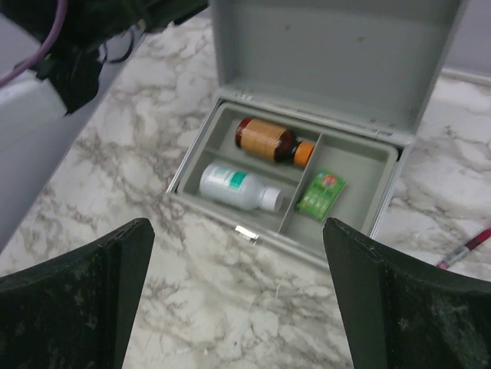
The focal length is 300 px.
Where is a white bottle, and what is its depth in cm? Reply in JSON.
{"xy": [232, 188], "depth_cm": 36.7}
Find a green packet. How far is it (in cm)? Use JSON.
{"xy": [321, 194], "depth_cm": 35.7}
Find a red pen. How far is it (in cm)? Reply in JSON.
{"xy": [467, 247], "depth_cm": 37.0}
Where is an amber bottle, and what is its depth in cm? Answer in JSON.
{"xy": [268, 140], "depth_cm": 37.7}
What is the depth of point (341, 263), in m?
0.119
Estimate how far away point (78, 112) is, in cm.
68.2
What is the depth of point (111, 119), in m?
0.638
